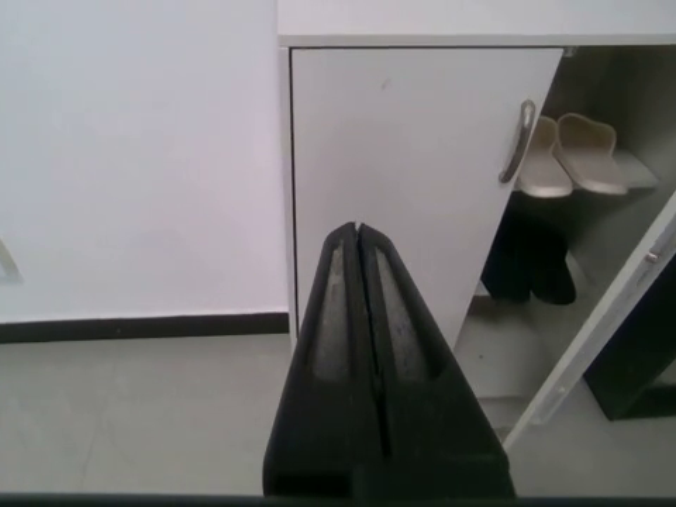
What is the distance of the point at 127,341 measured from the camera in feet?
3.379

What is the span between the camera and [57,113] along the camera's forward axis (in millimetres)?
668

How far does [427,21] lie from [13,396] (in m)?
1.052

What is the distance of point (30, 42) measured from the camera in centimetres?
60.1

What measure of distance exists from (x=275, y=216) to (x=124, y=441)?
53.7cm

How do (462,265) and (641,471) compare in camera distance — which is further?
(641,471)

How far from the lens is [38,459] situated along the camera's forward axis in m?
0.854

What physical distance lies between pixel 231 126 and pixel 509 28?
44.4 cm

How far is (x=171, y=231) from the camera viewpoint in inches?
33.17

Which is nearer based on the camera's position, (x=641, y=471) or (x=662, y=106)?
(x=662, y=106)

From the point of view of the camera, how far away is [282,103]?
390 mm

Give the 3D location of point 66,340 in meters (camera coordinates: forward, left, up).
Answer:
(1.014, 0.614, -0.196)

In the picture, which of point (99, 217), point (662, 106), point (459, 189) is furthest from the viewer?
point (99, 217)

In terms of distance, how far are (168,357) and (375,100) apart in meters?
0.814

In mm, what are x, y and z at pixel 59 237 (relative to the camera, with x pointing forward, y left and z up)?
(824, 511, 30)

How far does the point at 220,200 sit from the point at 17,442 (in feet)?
2.070

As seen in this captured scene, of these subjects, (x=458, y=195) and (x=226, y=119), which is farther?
(x=226, y=119)

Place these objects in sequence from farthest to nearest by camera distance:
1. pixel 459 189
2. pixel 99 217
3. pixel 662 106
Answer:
pixel 99 217, pixel 662 106, pixel 459 189

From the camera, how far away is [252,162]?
760 millimetres

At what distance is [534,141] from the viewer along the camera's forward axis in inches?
25.19

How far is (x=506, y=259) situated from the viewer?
78.3cm

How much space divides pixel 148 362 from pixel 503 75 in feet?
2.963

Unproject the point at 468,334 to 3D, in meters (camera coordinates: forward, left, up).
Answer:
(0.936, -0.261, -0.163)
